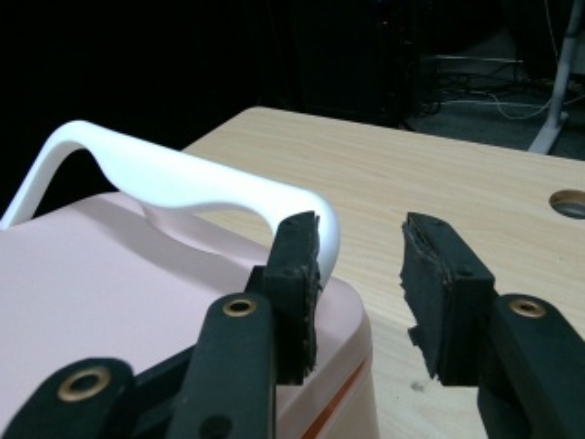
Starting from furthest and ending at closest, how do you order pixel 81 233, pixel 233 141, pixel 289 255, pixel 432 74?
pixel 432 74 → pixel 233 141 → pixel 81 233 → pixel 289 255

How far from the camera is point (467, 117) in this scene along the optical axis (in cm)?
174.1

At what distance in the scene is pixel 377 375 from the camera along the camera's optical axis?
296mm

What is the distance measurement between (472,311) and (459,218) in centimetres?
36.3

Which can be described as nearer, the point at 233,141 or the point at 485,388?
the point at 485,388

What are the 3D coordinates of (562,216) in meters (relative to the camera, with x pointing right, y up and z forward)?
(0.271, 0.003, 0.376)

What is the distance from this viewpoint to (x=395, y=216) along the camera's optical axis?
0.428 m

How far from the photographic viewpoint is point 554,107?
144.1 cm

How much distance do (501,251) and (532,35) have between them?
1774 millimetres

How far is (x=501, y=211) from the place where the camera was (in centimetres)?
40.0

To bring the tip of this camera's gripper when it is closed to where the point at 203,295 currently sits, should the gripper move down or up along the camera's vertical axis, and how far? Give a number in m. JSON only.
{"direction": "down", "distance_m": 0.026}

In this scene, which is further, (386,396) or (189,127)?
(189,127)

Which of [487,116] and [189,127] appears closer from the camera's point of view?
[189,127]

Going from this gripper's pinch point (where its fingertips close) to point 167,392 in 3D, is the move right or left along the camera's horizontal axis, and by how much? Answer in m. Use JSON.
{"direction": "left", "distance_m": 0.038}

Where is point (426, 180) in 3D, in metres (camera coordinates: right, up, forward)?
(0.162, 0.047, 0.466)

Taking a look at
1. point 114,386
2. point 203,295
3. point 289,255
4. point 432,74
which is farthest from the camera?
point 432,74

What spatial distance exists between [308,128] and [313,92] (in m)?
1.152

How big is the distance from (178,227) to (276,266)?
15.8cm

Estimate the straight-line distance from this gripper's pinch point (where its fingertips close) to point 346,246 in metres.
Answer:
0.301

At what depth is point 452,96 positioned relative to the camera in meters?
1.929

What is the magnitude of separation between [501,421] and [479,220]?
0.370 metres

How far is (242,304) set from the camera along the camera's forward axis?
70 millimetres

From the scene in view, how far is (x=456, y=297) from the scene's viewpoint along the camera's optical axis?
72 millimetres

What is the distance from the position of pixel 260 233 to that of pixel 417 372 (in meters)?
0.228

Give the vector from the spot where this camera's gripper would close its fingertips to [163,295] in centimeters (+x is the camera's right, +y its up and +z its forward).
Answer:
(-7.4, -2.6, 6.5)

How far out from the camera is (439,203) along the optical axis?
429mm

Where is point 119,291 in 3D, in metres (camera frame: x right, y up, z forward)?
(-0.075, -0.032, 0.181)
